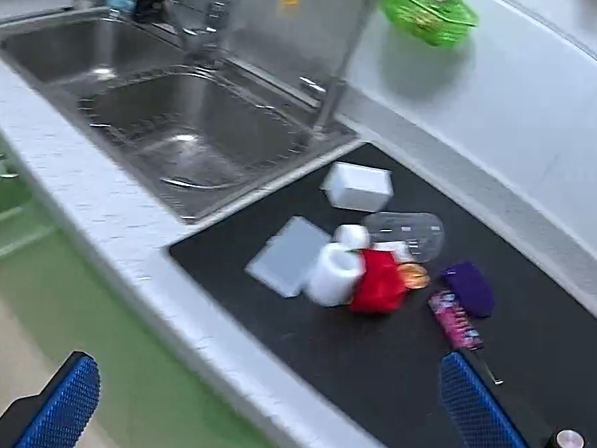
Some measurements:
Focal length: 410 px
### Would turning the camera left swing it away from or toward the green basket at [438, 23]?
away from

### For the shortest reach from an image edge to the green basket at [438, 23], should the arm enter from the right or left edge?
right

